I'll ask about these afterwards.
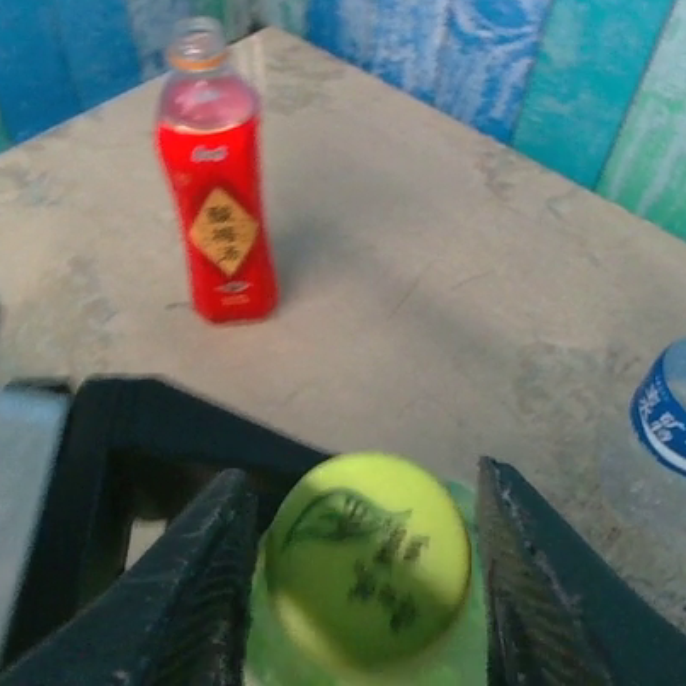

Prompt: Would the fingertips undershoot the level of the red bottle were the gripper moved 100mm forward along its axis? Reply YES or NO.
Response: YES

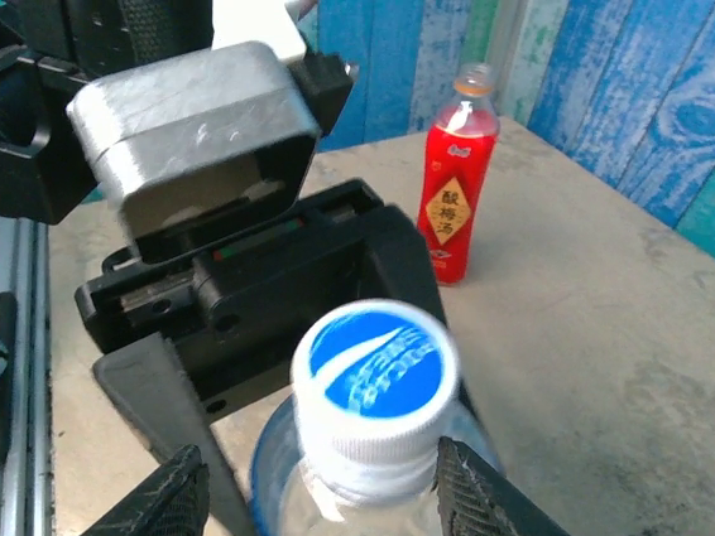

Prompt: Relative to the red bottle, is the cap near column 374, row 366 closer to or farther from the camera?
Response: Closer

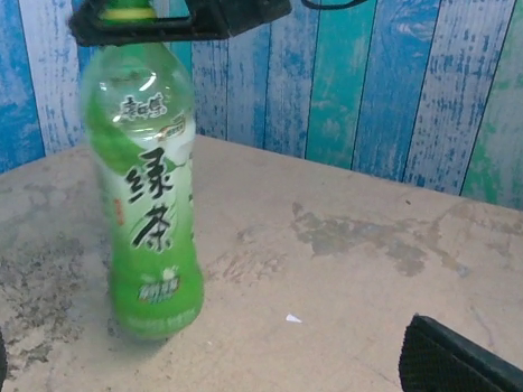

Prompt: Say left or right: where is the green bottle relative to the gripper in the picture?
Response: Left

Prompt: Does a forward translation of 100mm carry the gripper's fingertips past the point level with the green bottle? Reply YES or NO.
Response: NO

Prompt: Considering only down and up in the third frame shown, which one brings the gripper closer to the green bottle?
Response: Up

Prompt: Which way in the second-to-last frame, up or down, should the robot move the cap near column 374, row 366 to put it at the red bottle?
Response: Up

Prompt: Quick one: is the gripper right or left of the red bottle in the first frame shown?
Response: Right

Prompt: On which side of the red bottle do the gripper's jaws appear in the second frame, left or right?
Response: Left

